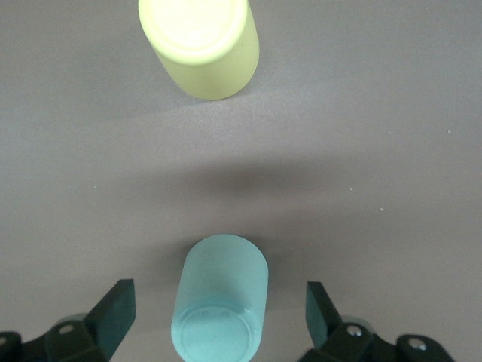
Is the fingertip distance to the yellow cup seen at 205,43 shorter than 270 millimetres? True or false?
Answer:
True.
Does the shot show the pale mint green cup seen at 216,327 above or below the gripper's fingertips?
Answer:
Below.
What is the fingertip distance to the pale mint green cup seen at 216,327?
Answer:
About 26 millimetres.
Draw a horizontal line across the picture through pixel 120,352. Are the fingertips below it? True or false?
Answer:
False.
